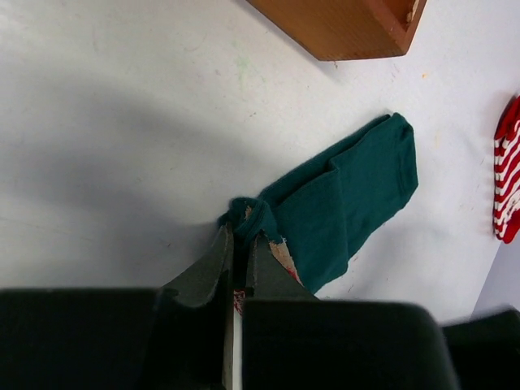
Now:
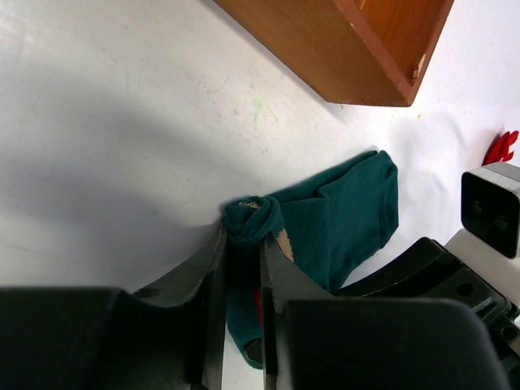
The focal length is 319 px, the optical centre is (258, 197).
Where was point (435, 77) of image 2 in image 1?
[440, 33]
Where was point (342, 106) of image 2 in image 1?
[336, 65]
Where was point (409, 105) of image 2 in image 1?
[404, 53]
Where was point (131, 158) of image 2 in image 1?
[107, 123]
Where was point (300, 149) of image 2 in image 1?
[292, 113]
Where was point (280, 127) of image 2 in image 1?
[269, 88]
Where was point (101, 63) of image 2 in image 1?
[64, 19]
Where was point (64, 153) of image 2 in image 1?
[33, 117]
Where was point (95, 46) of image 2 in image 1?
[54, 0]
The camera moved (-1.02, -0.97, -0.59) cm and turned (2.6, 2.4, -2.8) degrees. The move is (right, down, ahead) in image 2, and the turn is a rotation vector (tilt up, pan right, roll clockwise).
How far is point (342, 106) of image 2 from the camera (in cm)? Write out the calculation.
In image 1: (336, 65)
Lens distortion: small
With the camera's turn undone = (336, 65) rotated by (-2.6, -2.4, 2.8) degrees = (327, 86)
Parallax in y = 86 - 106 = -20 px
Pixels from centre = 86 - 197 = -111 px
Depth = (focal length · move down - pixels from centre · move ahead) / parallax = (319 · (-0.97) - (-111) · (-0.59)) / (-20) = (-309.43 - 65.49) / (-20) = -374.92 / (-20) = 18.7 cm
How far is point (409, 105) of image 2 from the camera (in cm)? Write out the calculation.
In image 1: (404, 53)
Lens distortion: small
With the camera's turn undone = (404, 53) rotated by (-2.6, -2.4, 2.8) degrees = (392, 79)
Parallax in y = 79 - 105 = -26 px
Pixels from centre = 79 - 197 = -118 px
Depth = (focal length · move down - pixels from centre · move ahead) / parallax = (319 · (-0.97) - (-118) · (-0.59)) / (-26) = (-309.43 - 69.62) / (-26) = -379.05 / (-26) = 14.6 cm
